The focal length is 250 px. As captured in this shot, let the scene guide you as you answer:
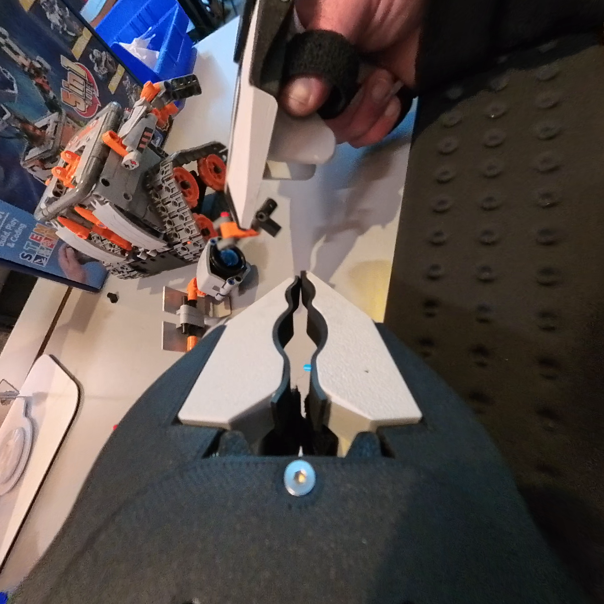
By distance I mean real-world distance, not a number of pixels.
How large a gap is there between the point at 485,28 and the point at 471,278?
0.147 metres

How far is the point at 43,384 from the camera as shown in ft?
1.145

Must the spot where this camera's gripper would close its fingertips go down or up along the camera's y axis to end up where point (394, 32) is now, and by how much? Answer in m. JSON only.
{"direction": "up", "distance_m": 0.131}

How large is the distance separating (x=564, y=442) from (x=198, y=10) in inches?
134.42

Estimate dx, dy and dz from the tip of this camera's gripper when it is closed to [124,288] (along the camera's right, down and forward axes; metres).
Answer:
(-0.236, -0.003, 0.186)

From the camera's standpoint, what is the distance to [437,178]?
0.161 m

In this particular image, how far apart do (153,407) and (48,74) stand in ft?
1.482

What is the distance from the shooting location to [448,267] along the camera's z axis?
0.142 metres

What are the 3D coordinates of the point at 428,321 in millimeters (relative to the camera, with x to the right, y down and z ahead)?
(69, 10, 138)

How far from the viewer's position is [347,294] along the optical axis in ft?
0.611

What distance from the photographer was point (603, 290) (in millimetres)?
110

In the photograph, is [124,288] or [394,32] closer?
[394,32]

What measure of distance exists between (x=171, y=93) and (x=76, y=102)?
0.652 ft

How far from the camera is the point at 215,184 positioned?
0.902 ft

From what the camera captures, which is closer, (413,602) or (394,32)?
(413,602)

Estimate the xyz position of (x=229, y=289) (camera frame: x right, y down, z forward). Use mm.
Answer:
(-60, -10, 210)

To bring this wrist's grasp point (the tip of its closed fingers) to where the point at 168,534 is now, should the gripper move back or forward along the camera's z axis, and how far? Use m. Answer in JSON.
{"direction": "back", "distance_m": 0.109}

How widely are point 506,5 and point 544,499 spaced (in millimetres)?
246

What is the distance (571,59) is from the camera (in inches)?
5.73

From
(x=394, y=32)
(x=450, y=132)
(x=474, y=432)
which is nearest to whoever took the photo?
(x=474, y=432)

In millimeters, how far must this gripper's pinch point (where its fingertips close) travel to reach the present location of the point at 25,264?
356

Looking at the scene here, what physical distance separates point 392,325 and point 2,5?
49.6cm

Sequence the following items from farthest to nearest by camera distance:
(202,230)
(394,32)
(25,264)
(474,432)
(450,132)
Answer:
1. (25,264)
2. (202,230)
3. (450,132)
4. (394,32)
5. (474,432)

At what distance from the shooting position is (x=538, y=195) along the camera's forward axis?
132 mm

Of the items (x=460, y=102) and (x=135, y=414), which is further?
(x=460, y=102)

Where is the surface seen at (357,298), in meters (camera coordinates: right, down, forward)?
(0.040, -0.002, 0.182)

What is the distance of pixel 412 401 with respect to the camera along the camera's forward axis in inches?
2.66
